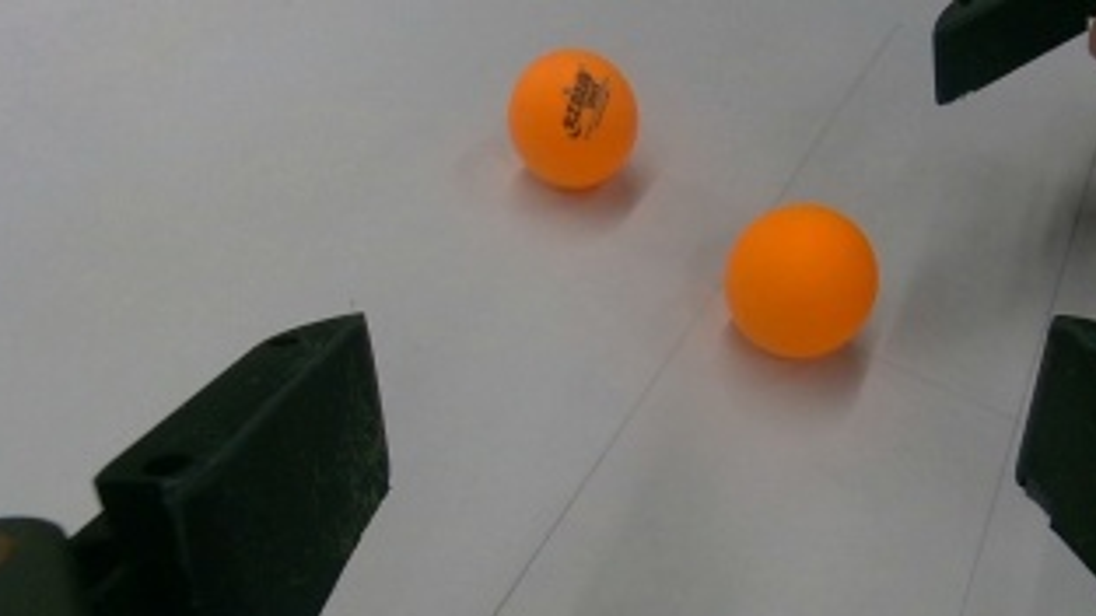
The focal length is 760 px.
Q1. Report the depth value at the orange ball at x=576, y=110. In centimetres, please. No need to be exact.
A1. About 22 centimetres

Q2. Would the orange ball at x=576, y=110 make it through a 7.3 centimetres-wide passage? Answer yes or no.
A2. Yes

